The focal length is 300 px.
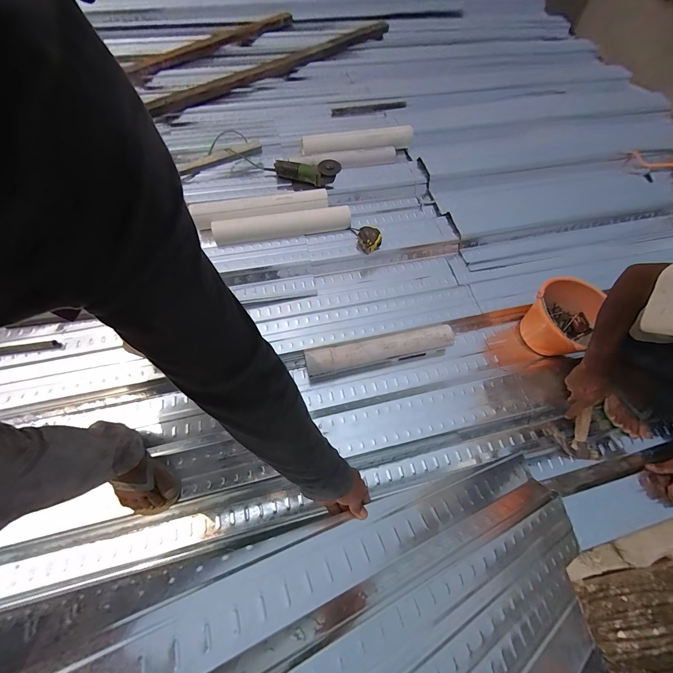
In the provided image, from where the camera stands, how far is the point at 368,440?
2.668 ft

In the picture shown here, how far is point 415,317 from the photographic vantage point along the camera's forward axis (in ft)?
3.28

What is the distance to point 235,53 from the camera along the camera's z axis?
1870 millimetres

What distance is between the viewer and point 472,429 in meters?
0.85

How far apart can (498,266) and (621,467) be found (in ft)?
2.46

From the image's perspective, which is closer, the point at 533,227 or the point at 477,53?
the point at 533,227

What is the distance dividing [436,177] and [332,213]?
1.807ft

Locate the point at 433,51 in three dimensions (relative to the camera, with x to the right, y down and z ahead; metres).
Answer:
(0.632, -1.860, 1.951)

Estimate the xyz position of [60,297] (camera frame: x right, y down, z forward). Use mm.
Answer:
(-175, -24, 190)

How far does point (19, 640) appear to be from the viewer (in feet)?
1.09

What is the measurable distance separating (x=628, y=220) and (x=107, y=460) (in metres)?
1.96

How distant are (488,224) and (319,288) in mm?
897

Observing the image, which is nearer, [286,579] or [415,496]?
[286,579]

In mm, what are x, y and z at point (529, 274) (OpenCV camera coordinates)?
(725, -233, 1124)

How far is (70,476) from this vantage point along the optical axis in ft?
1.66

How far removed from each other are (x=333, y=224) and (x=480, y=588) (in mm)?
1113

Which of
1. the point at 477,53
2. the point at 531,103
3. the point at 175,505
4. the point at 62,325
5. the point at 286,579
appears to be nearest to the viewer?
the point at 286,579

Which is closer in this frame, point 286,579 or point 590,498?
point 286,579

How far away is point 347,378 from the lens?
0.96 metres

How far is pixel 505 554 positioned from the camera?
54.7cm

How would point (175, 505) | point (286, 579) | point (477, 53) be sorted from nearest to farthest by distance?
1. point (286, 579)
2. point (175, 505)
3. point (477, 53)

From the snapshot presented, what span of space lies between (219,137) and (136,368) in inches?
46.80

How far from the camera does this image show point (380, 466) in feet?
2.73
